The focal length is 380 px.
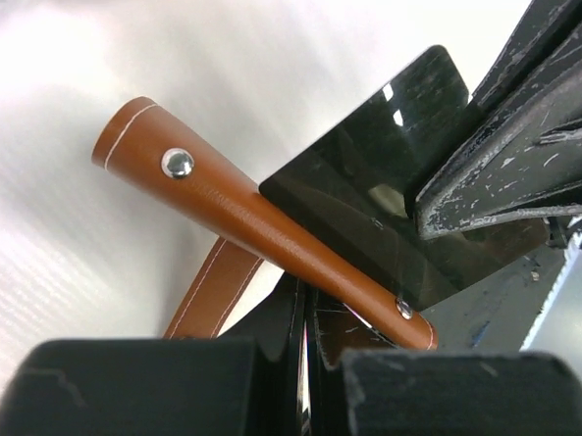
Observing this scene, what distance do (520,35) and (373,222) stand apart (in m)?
0.058

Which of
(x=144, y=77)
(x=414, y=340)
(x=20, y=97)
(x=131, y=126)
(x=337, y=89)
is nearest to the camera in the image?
(x=131, y=126)

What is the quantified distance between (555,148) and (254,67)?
0.441 ft

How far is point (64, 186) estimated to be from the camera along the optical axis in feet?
0.469

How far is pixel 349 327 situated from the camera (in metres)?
0.085

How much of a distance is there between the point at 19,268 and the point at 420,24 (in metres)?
0.253

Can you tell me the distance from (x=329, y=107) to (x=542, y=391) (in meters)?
0.192

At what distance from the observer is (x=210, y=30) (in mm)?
171

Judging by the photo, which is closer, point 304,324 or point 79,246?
point 304,324

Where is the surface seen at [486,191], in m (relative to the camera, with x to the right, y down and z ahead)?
(0.050, -0.007, 0.096)

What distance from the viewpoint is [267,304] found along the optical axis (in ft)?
0.328

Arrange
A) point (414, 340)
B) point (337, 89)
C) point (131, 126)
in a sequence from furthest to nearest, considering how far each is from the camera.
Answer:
1. point (337, 89)
2. point (414, 340)
3. point (131, 126)

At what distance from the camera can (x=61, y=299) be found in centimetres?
14.3

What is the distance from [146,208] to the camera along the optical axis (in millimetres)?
158

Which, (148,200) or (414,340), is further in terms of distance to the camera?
(148,200)

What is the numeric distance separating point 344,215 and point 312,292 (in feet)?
0.081

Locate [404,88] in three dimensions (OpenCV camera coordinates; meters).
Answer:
(0.025, -0.028, 0.084)

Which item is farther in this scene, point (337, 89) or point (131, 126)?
point (337, 89)

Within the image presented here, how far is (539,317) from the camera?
324 mm

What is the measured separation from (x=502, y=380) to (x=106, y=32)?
0.170 m

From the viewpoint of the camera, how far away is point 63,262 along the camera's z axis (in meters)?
0.143

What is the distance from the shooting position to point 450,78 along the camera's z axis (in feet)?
0.276

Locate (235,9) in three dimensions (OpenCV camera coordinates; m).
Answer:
(-0.025, -0.096, 0.177)
